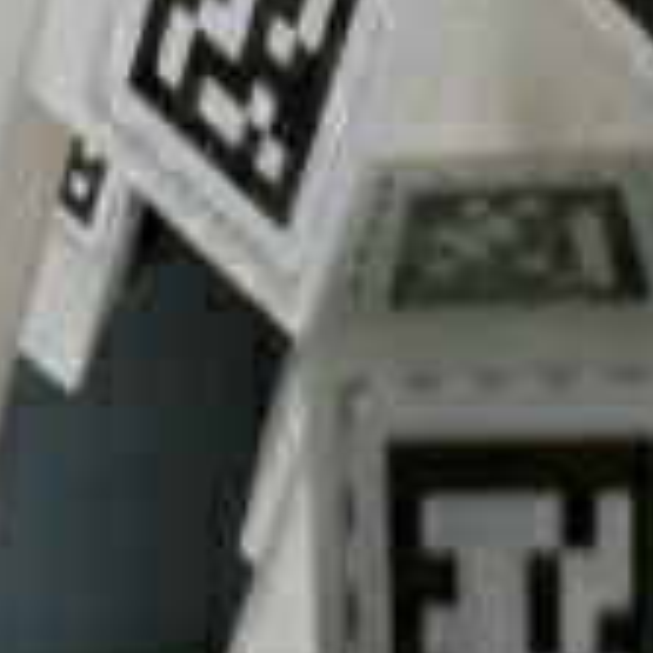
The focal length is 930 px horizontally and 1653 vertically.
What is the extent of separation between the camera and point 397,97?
108 mm

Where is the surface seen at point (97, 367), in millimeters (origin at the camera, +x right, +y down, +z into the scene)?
(-52, 5, 224)

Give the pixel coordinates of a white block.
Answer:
[520, 585]

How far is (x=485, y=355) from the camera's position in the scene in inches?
2.56

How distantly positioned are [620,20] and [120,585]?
0.164m

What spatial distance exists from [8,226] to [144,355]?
0.098m

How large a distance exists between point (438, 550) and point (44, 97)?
64mm

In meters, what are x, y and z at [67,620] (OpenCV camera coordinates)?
(-0.062, 0.040, 0.238)

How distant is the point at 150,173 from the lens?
112mm

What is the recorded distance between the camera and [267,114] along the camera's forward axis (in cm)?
10.9

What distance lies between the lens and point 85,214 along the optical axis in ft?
0.604

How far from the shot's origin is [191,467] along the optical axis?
0.744 ft

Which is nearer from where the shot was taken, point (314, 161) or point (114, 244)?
point (314, 161)

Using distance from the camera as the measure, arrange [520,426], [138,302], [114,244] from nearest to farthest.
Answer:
[520,426]
[114,244]
[138,302]

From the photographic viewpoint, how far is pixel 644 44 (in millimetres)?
104

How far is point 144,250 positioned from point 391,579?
0.157 metres

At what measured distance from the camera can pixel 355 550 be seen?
0.224ft

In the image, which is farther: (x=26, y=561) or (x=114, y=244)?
(x=26, y=561)
